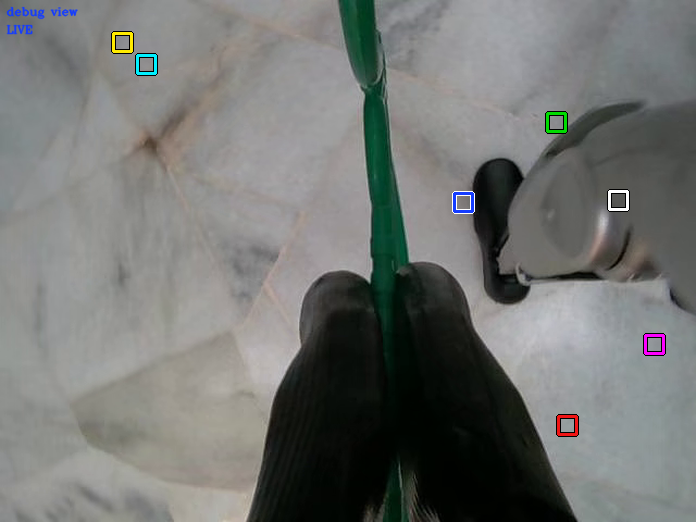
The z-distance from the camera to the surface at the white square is 0.222 meters.
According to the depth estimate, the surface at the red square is 0.609 meters from the camera.
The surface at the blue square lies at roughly 0.619 meters from the camera.
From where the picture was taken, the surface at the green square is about 0.585 meters away.
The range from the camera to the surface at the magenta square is 0.597 meters.
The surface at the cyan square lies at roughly 0.670 meters from the camera.
